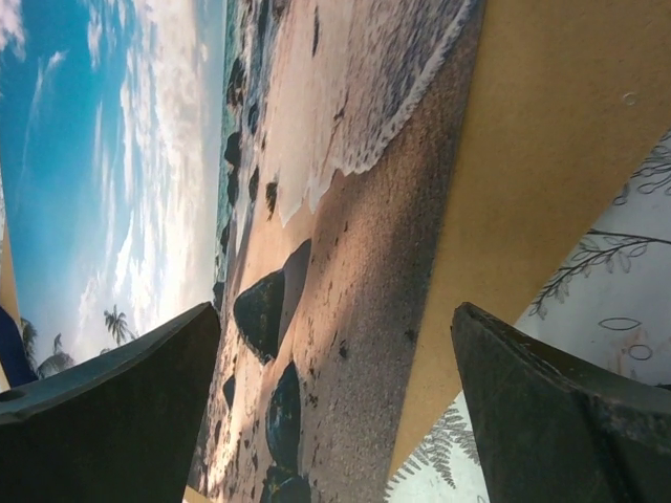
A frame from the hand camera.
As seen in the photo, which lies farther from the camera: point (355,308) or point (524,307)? Point (355,308)
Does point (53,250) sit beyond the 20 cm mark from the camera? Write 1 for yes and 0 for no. 1
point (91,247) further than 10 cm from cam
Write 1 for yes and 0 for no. 1
